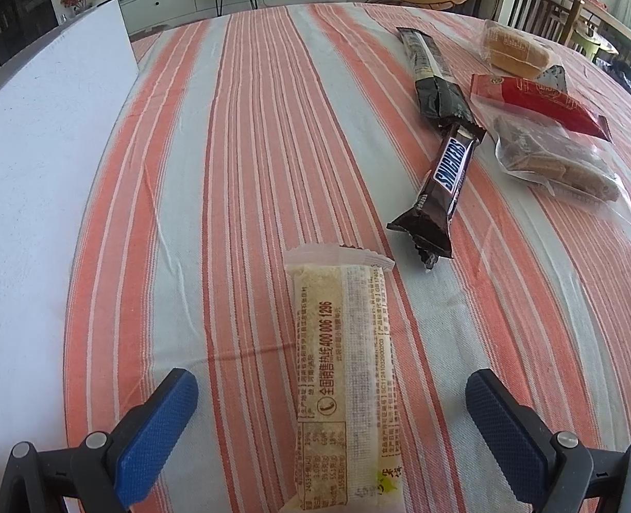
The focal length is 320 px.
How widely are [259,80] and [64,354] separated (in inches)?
9.15

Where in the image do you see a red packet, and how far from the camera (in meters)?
(542, 101), 0.185 meters

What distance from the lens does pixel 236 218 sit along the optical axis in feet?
0.49

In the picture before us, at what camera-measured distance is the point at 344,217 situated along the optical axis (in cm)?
14.9

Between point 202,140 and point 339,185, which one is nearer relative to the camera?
point 339,185

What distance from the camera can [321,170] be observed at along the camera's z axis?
16.6 centimetres

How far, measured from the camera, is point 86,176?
16.3 cm

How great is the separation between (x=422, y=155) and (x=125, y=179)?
182 mm

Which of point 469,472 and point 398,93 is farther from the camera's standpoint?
point 398,93

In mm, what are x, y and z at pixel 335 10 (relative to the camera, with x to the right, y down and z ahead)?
(23, -353, 351)

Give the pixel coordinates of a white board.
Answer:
[6, 214]

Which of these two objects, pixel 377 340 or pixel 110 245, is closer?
pixel 377 340

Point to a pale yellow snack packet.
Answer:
(343,390)

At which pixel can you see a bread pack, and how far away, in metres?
(516, 51), 0.220 metres

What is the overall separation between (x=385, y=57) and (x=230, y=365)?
11.25 inches

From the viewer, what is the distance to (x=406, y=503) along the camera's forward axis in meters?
0.08

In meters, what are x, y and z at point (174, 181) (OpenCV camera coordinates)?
(-0.081, -0.044, 0.166)

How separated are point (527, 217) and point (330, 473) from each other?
163mm

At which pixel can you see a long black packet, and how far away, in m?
(428, 75), 0.208 m

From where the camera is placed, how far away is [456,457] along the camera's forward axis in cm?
9.1

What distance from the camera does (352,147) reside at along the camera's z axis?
0.18 m

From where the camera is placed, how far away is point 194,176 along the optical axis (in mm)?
167
